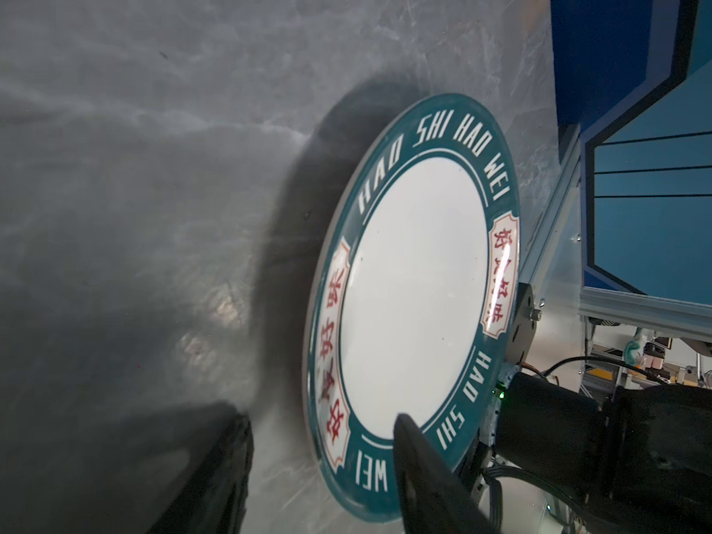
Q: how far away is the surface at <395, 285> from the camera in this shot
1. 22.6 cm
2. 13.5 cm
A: 2.
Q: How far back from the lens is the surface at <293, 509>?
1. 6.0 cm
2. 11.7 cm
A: 2.
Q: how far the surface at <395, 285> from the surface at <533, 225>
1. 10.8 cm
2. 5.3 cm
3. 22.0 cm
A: 3.
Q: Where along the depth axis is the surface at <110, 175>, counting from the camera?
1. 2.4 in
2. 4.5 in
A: 1.
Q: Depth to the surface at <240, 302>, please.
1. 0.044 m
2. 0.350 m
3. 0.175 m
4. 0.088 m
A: 4.
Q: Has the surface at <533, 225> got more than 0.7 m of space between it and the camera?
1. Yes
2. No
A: 2.
